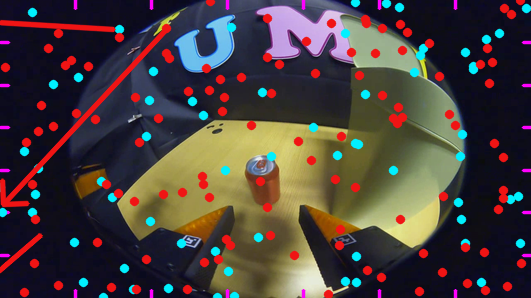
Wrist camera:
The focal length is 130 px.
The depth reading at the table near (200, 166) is 42.5 cm.
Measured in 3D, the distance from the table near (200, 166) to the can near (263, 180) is 30.1 cm.
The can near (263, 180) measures 5.9 cm across.
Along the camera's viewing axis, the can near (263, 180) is 22.7 cm out.
